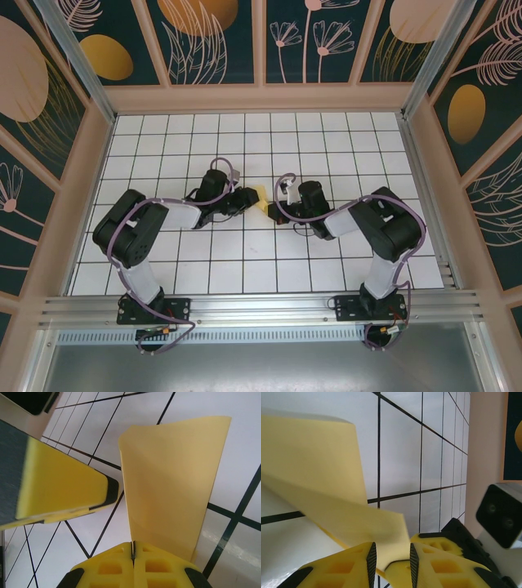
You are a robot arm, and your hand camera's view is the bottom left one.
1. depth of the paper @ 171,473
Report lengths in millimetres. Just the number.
131
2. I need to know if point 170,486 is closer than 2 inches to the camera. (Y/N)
N
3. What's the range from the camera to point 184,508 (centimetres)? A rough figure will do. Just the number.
12
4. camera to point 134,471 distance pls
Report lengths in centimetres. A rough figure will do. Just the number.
16
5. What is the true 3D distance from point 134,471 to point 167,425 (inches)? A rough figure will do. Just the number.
2
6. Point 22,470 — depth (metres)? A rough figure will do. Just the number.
0.07
